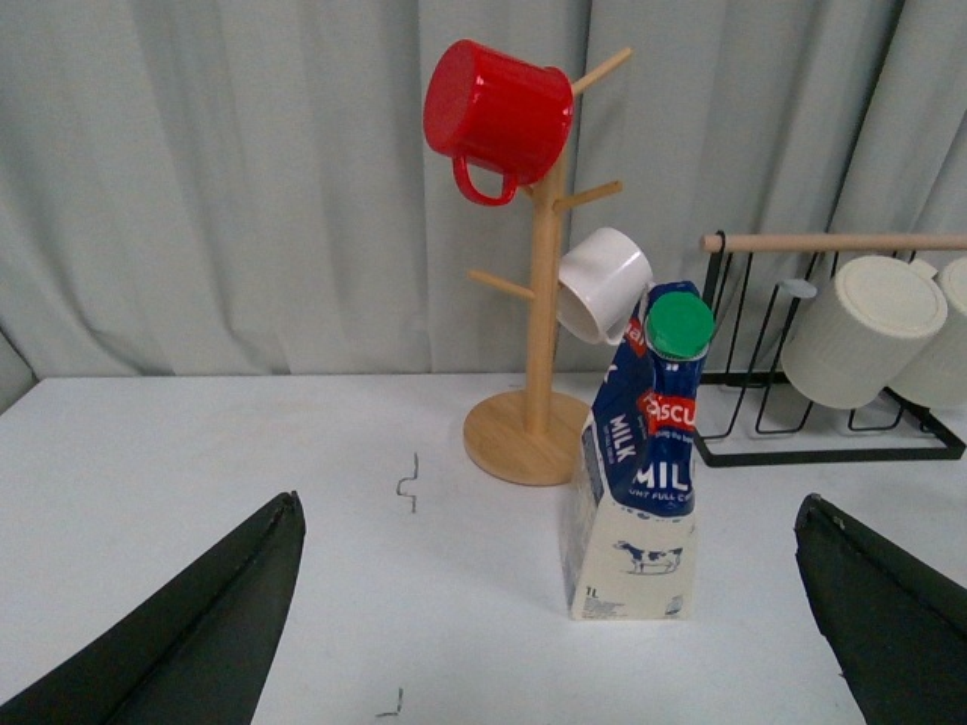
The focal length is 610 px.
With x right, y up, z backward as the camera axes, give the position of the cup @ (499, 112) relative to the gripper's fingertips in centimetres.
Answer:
(0.0, 16.6, -23.5)
